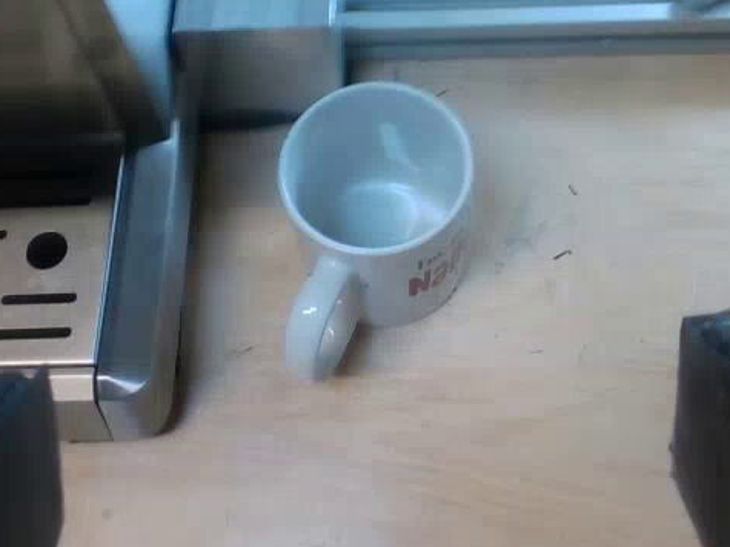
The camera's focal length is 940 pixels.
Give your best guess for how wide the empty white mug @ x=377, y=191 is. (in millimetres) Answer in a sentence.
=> From the image, the width of the empty white mug @ x=377, y=191 is estimated at 72 mm.
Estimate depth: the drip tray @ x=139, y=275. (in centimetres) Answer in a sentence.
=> The drip tray @ x=139, y=275 is at a depth of 42.0 cm.
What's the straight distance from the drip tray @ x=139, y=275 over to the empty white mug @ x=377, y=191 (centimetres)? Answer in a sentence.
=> The real-world distance between the drip tray @ x=139, y=275 and the empty white mug @ x=377, y=191 is approximately 12.2 cm.
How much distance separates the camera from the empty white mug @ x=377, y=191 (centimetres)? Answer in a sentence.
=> From where the picture was taken, the empty white mug @ x=377, y=191 is about 46.2 cm away.
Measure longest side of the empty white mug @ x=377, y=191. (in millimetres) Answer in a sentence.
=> Tip to tip, the empty white mug @ x=377, y=191 measures about 117 mm.
